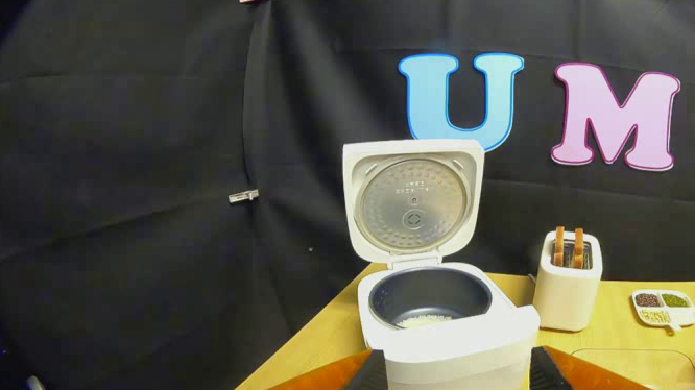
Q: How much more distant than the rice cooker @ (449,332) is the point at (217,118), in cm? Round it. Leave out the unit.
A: 57
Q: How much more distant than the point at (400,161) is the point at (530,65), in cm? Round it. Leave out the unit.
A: 17
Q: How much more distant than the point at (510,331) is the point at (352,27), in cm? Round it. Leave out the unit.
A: 53
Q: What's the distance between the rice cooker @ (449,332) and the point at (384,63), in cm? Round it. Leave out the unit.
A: 79
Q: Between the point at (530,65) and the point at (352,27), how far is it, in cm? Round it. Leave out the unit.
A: 52
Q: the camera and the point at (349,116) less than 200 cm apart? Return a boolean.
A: True
